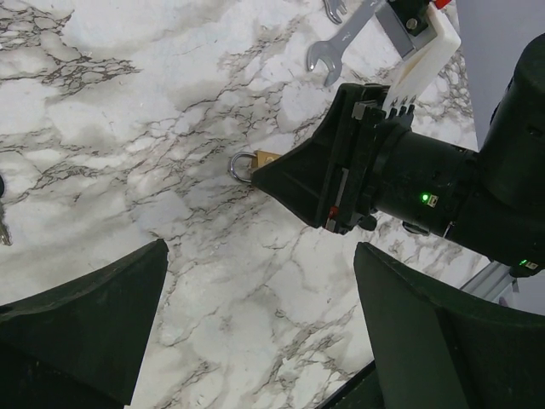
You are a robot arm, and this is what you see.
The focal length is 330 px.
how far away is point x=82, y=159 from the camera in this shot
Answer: Roughly 24.9cm from the viewpoint.
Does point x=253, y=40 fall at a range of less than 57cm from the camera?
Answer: Yes
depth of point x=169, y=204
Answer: Maybe 28.5cm.
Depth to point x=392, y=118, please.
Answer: I'd say 20.4cm.
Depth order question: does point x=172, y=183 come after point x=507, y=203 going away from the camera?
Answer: Yes
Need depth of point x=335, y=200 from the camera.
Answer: Depth: 23.0cm.
